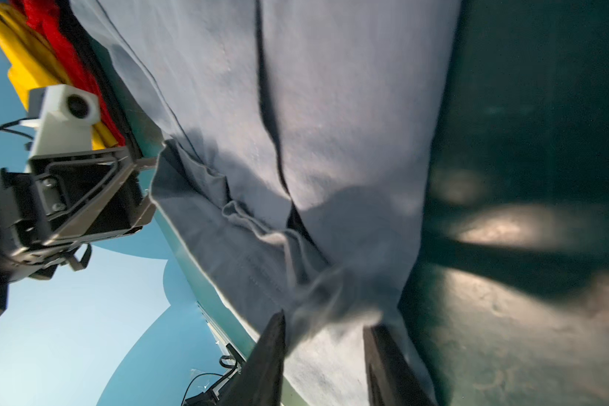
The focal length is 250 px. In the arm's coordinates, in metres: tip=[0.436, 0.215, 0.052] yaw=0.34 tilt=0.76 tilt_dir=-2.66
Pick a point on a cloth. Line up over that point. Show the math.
Cloth: at (37, 69)
Where the gripper would land: (348, 295)
Gap right in the picture: about -0.438 m
Gap up in the picture: about 0.045 m
Picture right, in the arm's axes = (cos(yaw), sin(yaw)) = (cos(0.34), sin(0.34)) = (0.943, 0.333)
Picture up, in the arm's axes = (-sin(yaw), cos(yaw)) = (-0.333, 0.943)
Move = gap right * picture right + gap up * picture up = -0.438 * (0.943, 0.333) + 0.045 * (-0.333, 0.943) = (-0.428, -0.103) m
Goal = tip + move = (0.436, 0.215) + (-0.428, -0.103) = (0.008, 0.112) m
Distance to move = sqrt((-0.428)^2 + (-0.103)^2) = 0.440 m
Lined up to begin with (within 0.02 m)? 0.440 >= 0.02, so no
